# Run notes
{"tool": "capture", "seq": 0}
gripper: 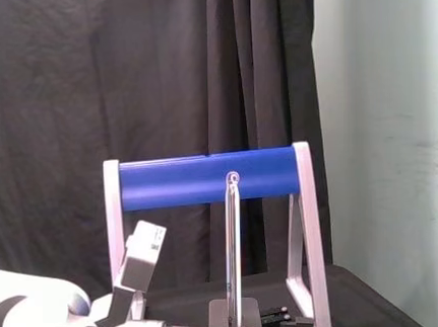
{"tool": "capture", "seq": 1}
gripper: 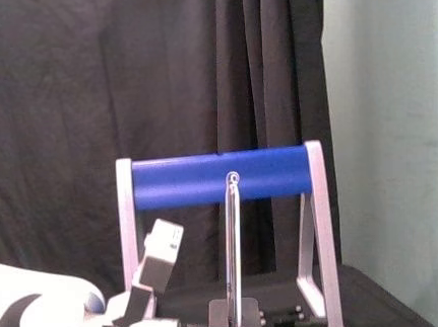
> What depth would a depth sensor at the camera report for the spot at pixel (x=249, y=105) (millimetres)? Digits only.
1107
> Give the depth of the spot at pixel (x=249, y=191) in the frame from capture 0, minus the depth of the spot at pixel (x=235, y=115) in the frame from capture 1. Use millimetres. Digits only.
-522
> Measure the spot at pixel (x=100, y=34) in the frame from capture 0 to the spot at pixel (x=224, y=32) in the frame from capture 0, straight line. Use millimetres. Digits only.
412
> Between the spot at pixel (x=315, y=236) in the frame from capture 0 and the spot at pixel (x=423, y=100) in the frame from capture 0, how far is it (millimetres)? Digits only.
527
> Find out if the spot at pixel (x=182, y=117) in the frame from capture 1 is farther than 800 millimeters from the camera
yes
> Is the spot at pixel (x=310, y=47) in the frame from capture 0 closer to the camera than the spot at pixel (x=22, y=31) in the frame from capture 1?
yes
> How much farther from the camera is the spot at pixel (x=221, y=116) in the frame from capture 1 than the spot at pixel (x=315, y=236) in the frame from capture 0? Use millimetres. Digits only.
531
